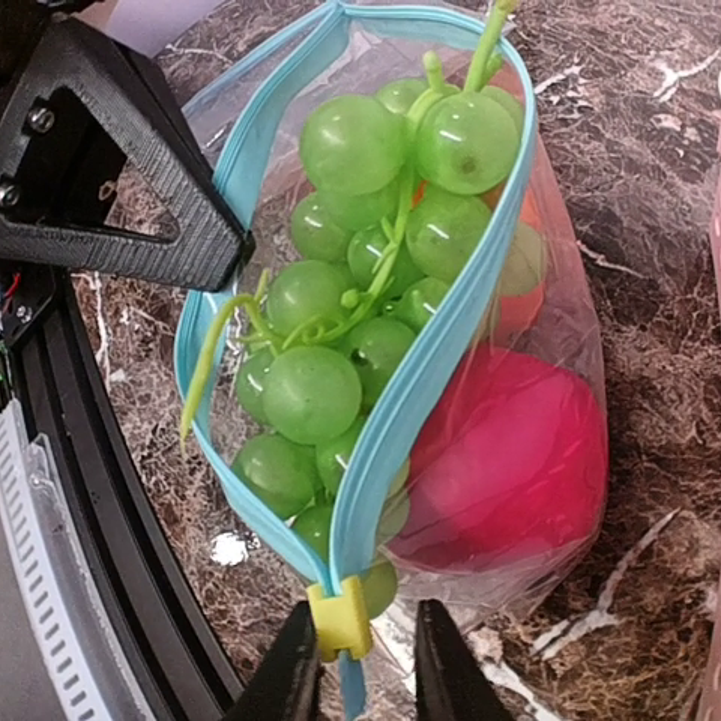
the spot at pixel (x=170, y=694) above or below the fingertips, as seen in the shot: below
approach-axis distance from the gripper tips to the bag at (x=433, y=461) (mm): 30
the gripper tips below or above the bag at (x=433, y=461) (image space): below
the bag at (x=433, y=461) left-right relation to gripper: right
